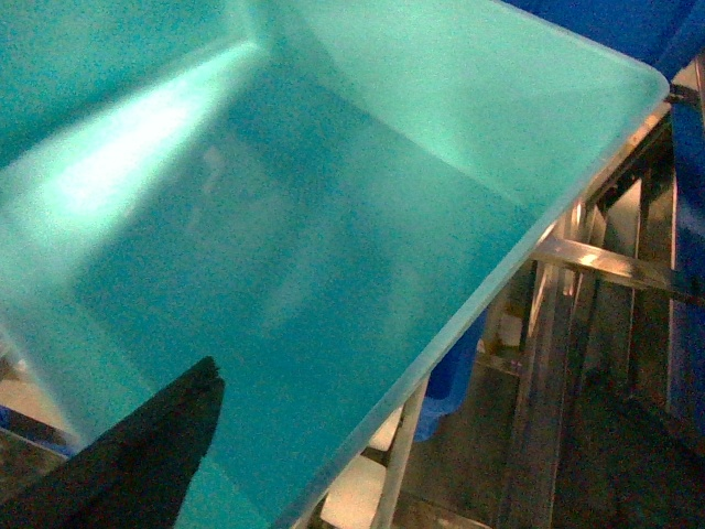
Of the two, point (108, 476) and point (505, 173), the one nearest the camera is point (108, 476).
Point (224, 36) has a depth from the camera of 0.323 m.
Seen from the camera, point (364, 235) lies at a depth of 0.260 m.
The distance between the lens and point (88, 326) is 0.226 m.
